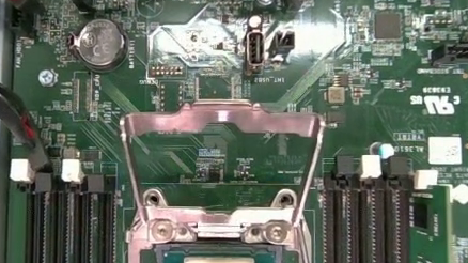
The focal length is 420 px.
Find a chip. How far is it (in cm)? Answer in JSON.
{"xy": [386, 20], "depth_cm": 18.0}
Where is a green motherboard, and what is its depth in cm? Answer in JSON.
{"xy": [415, 78], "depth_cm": 17.8}
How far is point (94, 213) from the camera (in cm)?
17.7
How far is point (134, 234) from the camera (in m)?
0.176
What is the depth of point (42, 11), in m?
0.183
